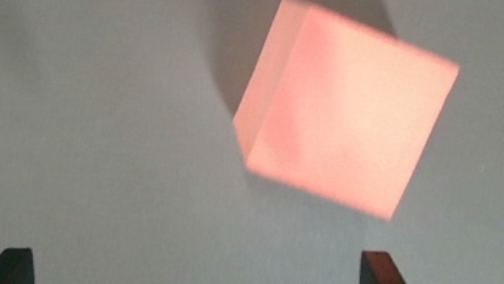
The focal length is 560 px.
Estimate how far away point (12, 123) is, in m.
0.251
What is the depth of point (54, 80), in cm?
24.9
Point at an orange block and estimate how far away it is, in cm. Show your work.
Pixel: (346, 106)
Edges: (305, 190), (373, 28)
Size in pixels = sqrt((373 - 305)^2 + (190 - 28)^2) = 176 px
Real size ≈ 6.3 cm
Distance = focal length * real size / size in pixels = 560 * 6.3 / 176 = 20.0 cm
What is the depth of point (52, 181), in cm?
25.6
